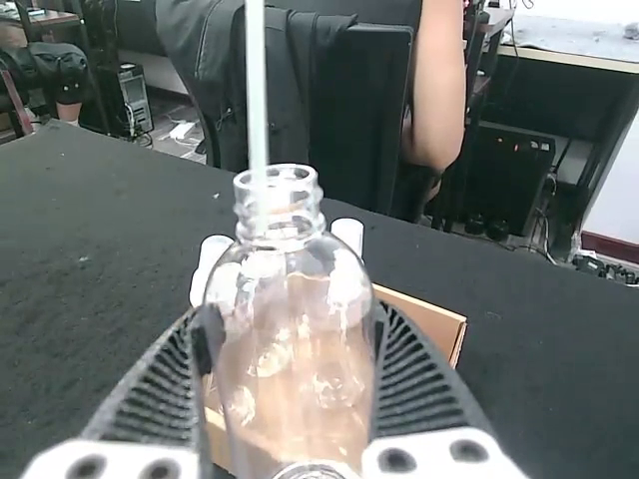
* **point (x=162, y=258) distance to camera (centimetres):** 42.5
* **point (x=628, y=109) behind point (x=274, y=218) (depth) (centimetres):** 126.6
* **distance camera to point (x=301, y=279) (centimetres):** 11.1
